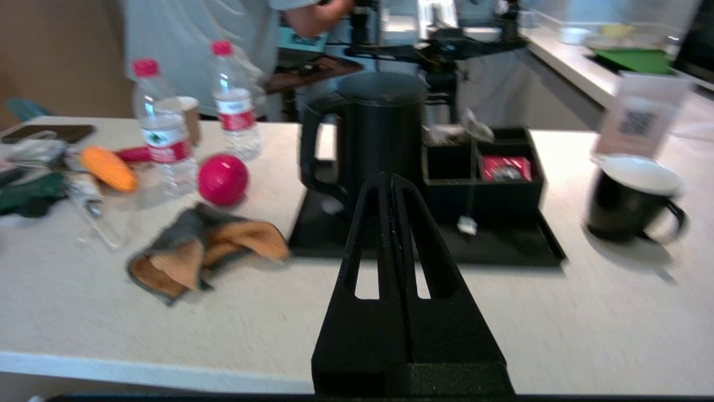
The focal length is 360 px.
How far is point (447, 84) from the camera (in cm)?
155.9
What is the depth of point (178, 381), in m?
0.365
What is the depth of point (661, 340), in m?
0.373
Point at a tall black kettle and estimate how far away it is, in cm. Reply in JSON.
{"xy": [375, 102], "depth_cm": 43.7}
